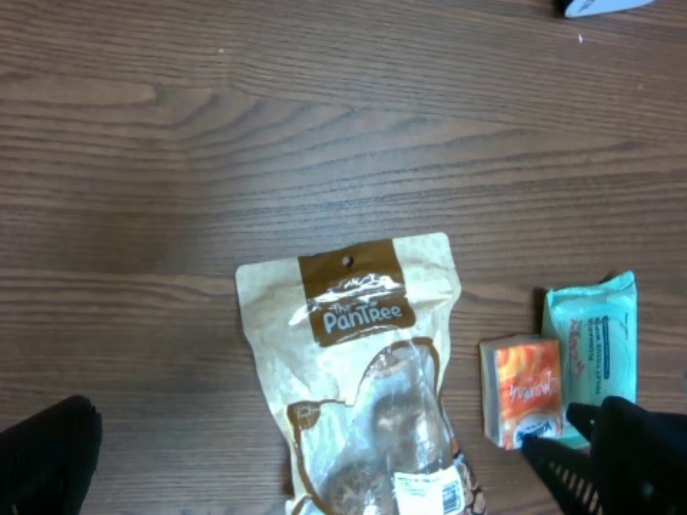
- the snack packet located at (344, 308) forward offset from the jaw tips along the approach axis: 192 mm
- sideways move to the snack packet located at (344, 308): 5 mm right
